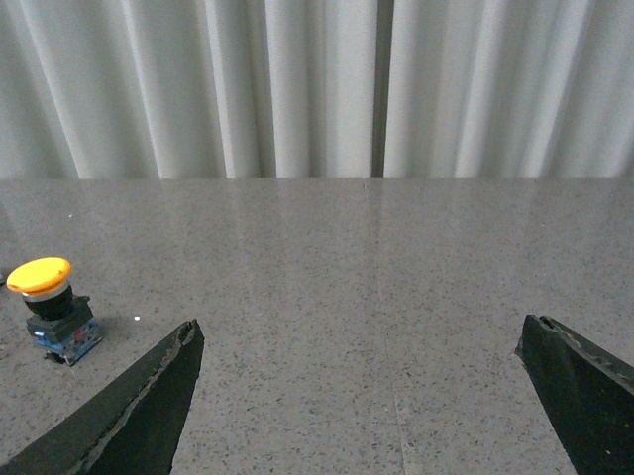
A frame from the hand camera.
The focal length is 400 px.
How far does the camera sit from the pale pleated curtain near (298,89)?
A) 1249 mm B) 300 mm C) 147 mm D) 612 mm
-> D
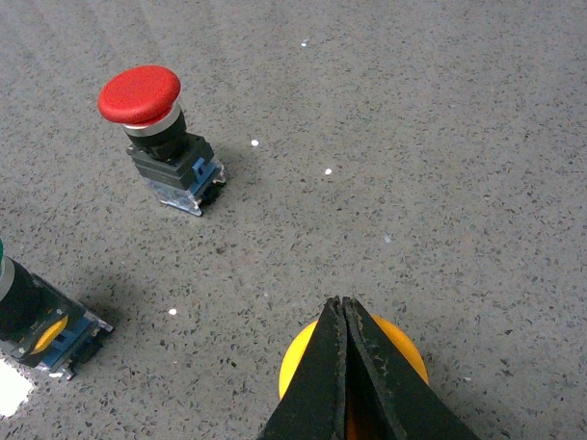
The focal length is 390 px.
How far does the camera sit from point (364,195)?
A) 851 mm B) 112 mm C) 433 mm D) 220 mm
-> D
